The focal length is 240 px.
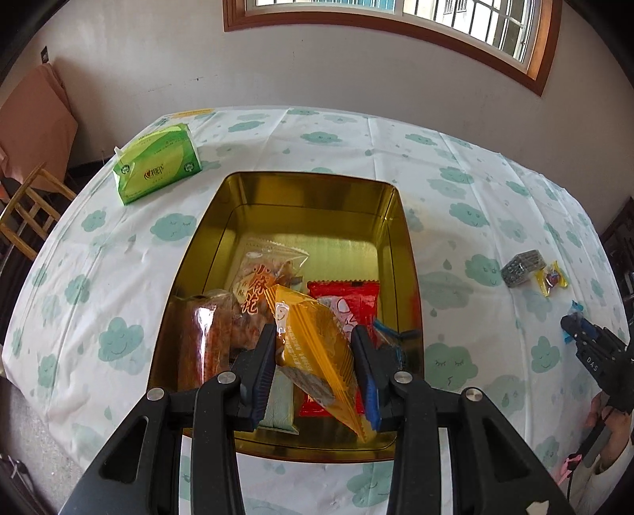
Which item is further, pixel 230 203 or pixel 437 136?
pixel 437 136

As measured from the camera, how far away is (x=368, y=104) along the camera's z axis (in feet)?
3.046

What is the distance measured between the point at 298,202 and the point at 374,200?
0.267ft

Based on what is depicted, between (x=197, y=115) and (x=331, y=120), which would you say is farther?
(x=197, y=115)

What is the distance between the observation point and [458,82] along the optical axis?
0.716 meters

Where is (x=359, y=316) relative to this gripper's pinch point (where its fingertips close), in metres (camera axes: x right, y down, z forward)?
(0.035, 0.002, 0.056)

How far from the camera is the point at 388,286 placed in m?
0.221

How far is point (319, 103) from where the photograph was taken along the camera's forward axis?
96.2 centimetres

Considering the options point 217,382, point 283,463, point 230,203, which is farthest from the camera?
point 230,203

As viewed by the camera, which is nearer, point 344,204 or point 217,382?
point 217,382

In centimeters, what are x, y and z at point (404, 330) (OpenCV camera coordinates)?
(7.0, 4.8, 18.0)

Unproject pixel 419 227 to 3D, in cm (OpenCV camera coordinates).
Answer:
(12.1, -4.8, 26.5)

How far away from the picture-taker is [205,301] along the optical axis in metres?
0.158

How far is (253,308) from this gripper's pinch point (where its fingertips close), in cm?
5.4

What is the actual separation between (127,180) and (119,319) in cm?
20.0

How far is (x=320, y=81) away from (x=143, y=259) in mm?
1082

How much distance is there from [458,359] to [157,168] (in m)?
0.421

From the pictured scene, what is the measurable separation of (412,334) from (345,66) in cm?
113.0

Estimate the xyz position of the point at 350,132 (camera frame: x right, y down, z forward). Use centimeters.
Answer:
(6.4, -24.7, 38.9)

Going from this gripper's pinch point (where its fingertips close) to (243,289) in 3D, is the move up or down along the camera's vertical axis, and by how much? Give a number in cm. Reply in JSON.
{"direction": "up", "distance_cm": 2.0}

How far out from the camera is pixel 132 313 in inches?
7.58

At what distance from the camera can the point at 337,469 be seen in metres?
0.135

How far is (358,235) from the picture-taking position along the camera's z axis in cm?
25.4

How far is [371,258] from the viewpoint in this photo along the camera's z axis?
0.784 ft

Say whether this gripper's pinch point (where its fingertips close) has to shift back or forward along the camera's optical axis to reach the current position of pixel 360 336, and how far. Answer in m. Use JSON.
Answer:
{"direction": "back", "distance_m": 0.029}

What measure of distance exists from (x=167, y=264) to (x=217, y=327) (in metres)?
0.127

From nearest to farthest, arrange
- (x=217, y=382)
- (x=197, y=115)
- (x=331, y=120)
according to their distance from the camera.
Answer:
1. (x=217, y=382)
2. (x=331, y=120)
3. (x=197, y=115)
